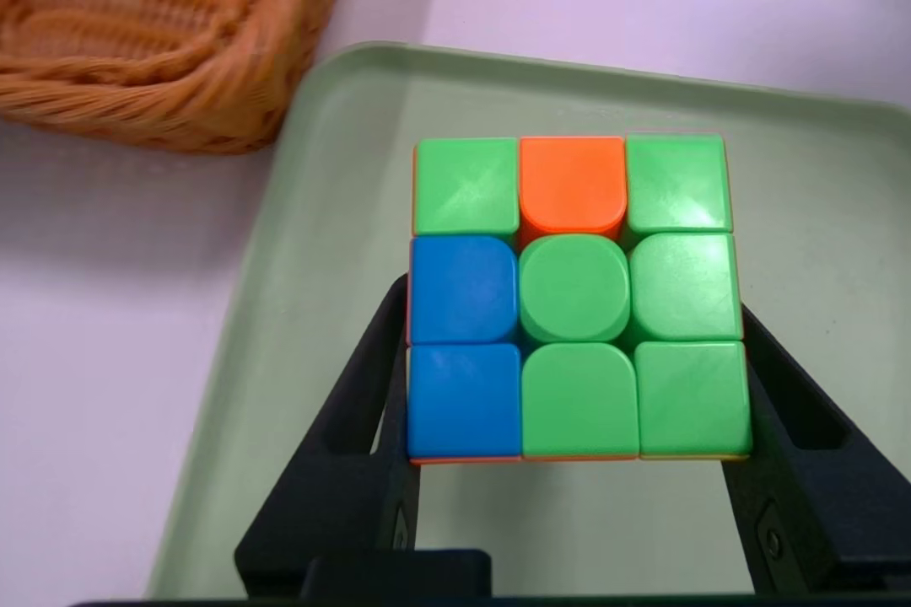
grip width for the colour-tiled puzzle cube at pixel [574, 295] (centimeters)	6.1
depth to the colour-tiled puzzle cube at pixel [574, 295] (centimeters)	10.0
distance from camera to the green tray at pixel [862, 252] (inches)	8.4
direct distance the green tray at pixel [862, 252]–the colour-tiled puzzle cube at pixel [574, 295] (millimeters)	170
